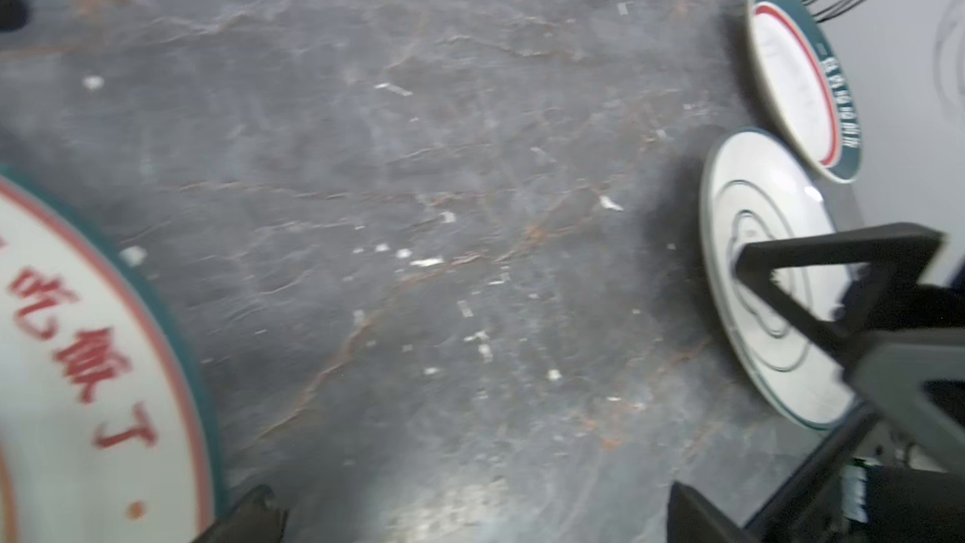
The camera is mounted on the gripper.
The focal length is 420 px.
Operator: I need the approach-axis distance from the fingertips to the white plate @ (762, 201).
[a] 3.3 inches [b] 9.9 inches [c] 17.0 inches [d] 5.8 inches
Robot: b
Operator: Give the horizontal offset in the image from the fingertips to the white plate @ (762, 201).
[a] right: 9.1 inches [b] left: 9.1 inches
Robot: a
